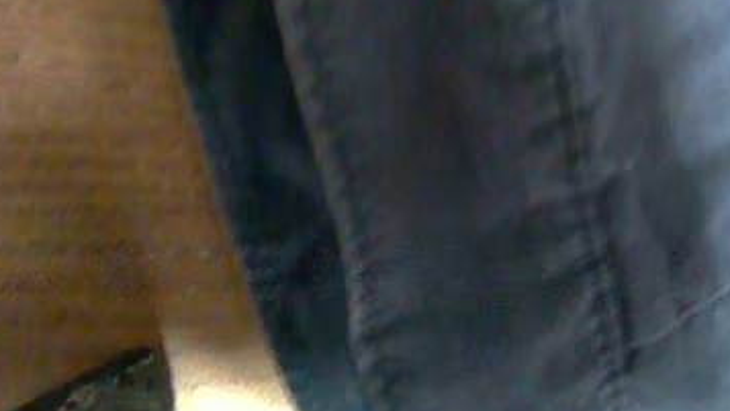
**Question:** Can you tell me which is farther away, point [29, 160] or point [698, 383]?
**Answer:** point [698, 383]

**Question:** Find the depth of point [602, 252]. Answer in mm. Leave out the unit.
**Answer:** 127

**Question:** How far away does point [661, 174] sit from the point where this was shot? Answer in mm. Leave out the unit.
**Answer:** 131

